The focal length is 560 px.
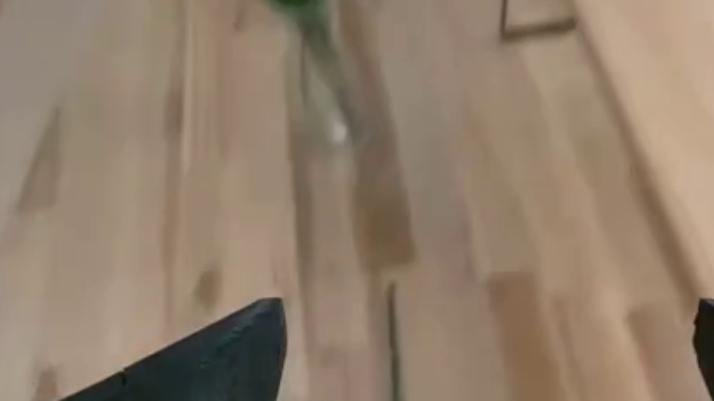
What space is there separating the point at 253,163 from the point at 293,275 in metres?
0.11

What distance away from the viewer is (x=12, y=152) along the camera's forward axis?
50.7cm

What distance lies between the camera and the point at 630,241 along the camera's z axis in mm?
393

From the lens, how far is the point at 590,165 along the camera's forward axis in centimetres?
43.2

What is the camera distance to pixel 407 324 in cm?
38.6

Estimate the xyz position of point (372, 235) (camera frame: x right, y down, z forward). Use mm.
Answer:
(13, 27, 425)

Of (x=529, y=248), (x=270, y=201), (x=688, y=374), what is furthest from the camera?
(x=270, y=201)

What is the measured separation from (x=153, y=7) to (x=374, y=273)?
0.36m

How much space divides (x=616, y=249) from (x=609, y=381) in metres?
0.10

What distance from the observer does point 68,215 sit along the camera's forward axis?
46.9 cm

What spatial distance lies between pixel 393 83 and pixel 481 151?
0.345 ft

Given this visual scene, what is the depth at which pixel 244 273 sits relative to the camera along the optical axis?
0.42 metres

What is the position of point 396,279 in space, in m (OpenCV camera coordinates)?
(0.030, 0.057, 0.404)

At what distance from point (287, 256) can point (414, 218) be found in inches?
3.86

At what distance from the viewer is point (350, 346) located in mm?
383

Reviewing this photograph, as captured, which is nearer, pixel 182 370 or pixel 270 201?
pixel 182 370

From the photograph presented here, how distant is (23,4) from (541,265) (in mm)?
554

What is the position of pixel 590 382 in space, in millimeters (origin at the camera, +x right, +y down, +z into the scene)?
(154, 121, 346)

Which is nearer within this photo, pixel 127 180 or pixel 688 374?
pixel 688 374

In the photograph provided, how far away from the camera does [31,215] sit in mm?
473

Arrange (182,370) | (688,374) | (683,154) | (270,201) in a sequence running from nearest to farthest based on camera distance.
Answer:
(182,370), (683,154), (688,374), (270,201)

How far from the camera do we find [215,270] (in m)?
0.43

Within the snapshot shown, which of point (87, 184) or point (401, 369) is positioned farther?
point (87, 184)
